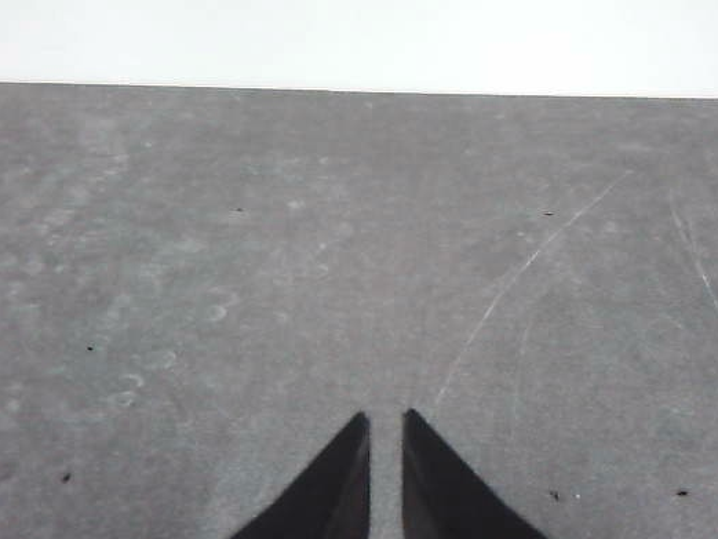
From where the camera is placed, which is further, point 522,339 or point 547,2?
point 547,2

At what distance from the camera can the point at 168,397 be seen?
29.2 cm

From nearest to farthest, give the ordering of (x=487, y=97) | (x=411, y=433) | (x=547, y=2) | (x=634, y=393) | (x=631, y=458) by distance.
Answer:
1. (x=411, y=433)
2. (x=631, y=458)
3. (x=634, y=393)
4. (x=547, y=2)
5. (x=487, y=97)

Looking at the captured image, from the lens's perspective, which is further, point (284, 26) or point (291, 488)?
point (284, 26)

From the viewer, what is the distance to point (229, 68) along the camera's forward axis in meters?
0.674

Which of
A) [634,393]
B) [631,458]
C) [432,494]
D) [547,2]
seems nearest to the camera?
[432,494]

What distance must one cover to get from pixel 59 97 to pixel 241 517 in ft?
1.835

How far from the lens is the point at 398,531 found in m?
0.232

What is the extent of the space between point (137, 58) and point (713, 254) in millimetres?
578

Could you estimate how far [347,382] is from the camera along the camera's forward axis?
0.301 metres

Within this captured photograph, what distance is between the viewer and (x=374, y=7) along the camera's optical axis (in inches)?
24.99

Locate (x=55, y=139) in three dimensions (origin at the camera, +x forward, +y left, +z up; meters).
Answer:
(0.554, 0.262, 0.112)

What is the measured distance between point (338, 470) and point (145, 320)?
10.66 inches

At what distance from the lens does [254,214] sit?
1.469ft

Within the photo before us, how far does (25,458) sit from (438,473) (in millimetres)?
229

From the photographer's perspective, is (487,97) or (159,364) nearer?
(159,364)

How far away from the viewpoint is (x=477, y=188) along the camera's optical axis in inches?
19.24

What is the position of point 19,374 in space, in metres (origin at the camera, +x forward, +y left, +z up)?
(0.304, 0.162, -0.050)

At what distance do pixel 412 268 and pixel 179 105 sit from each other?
369mm

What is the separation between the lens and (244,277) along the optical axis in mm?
378

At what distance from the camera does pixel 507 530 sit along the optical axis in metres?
0.078

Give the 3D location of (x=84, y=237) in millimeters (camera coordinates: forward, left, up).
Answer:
(415, 179, 21)

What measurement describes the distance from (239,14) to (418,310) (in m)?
0.435
